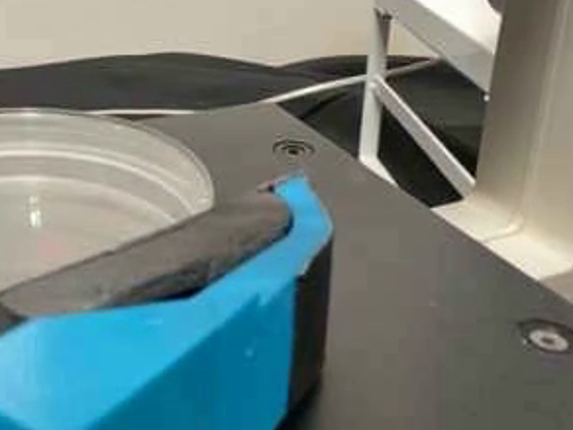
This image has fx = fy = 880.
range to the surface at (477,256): 204 mm
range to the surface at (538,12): 216 mm
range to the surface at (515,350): 174 mm
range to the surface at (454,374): 167 mm
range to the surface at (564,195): 226 mm
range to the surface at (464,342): 175 mm
